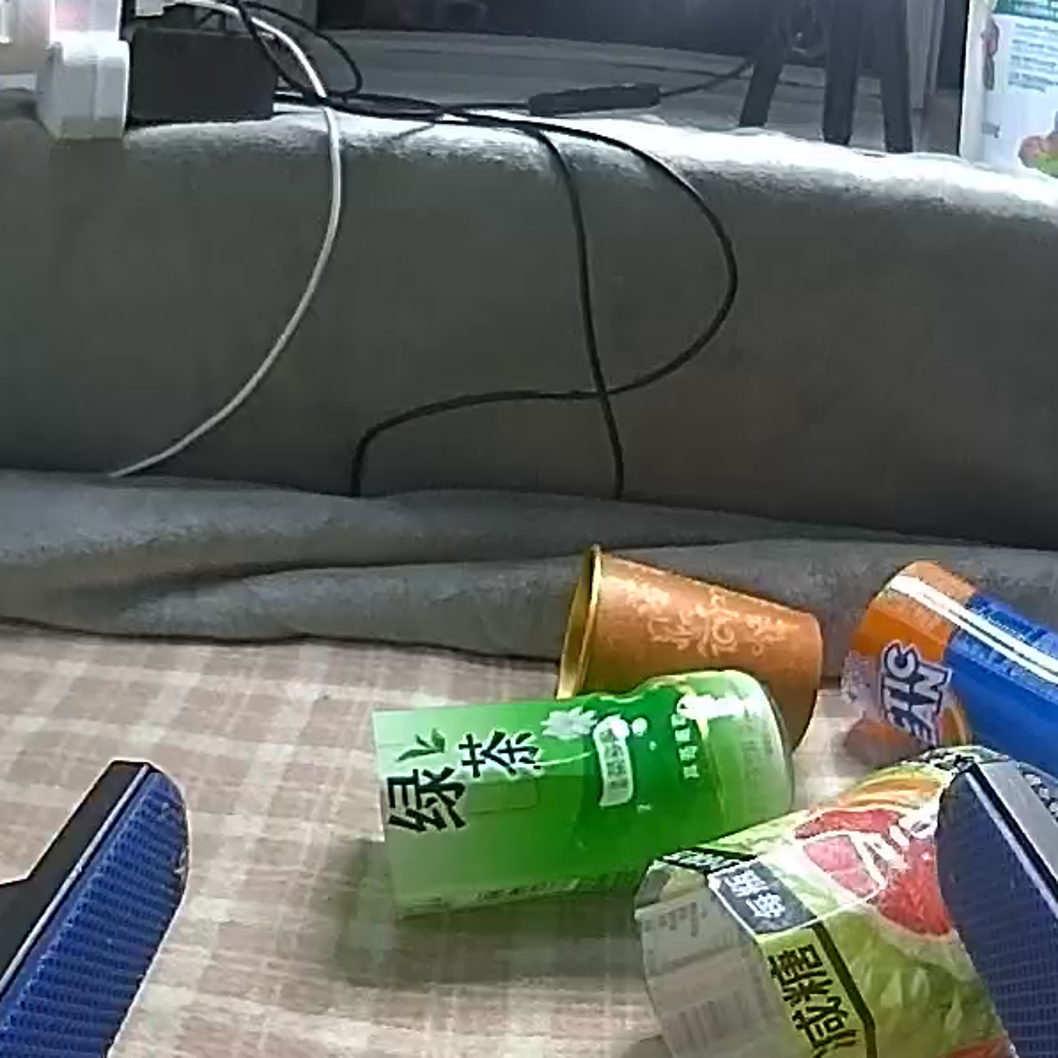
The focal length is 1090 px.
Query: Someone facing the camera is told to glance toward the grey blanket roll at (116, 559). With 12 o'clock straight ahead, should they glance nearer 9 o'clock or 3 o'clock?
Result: 3 o'clock.
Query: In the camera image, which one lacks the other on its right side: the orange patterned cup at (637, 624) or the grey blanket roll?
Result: The orange patterned cup.
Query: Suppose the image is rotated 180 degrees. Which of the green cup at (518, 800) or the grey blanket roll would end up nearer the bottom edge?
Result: The grey blanket roll.
